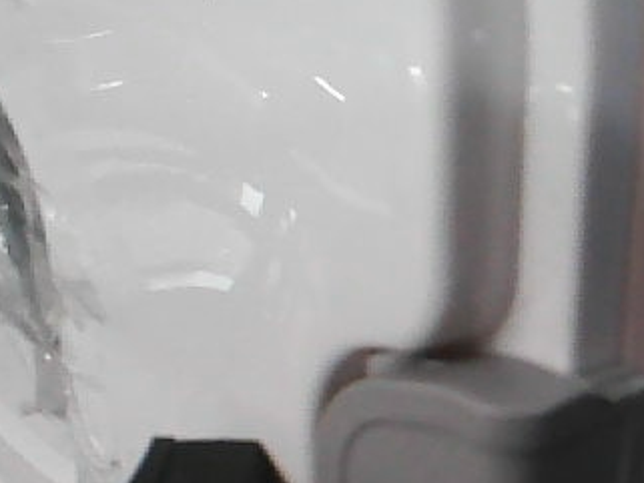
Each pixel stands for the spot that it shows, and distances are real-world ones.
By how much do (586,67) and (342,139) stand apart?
0.026 m

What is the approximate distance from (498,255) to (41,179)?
0.081 metres

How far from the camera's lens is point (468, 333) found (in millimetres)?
99

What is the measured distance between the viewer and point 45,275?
0.560 ft

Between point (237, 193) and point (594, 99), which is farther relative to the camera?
point (237, 193)

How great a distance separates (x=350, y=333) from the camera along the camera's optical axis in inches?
4.25

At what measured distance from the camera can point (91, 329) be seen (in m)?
0.161

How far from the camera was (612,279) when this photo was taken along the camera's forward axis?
0.098m

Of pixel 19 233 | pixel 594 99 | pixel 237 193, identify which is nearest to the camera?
pixel 594 99

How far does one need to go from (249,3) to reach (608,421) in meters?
0.058

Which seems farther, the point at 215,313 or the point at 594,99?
the point at 215,313

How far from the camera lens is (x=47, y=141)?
5.75 inches

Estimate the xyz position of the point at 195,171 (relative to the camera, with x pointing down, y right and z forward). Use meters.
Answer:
(-0.008, -0.014, 0.114)

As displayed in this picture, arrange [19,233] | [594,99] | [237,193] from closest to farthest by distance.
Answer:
[594,99] → [237,193] → [19,233]

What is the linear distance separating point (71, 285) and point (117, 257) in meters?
0.024

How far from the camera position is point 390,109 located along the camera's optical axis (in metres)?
0.097

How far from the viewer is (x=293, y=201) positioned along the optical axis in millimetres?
112

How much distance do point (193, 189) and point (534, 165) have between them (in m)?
0.040

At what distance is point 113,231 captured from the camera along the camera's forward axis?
0.138 metres

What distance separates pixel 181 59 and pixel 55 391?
3.69 inches

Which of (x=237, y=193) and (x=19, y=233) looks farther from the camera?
(x=19, y=233)

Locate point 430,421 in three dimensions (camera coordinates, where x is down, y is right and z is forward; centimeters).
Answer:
(1.7, 1.0, 9.2)

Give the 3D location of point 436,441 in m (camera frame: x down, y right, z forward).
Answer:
(0.019, 0.011, 0.092)
